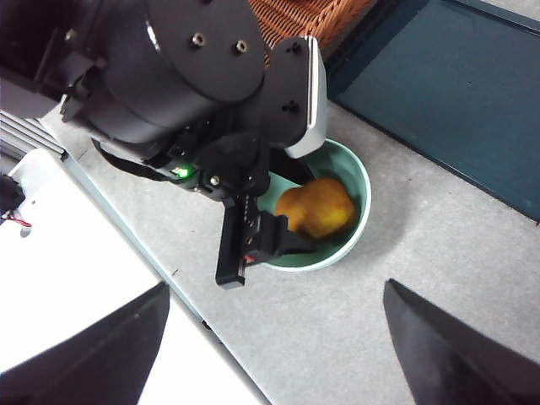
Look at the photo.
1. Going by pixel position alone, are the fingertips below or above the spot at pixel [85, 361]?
In the image, the fingertips are above the spot at pixel [85, 361].
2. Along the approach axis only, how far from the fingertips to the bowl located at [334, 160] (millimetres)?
Something like 217mm.
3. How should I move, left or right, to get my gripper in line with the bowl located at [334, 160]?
That's right.
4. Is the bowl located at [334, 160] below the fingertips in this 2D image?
No.
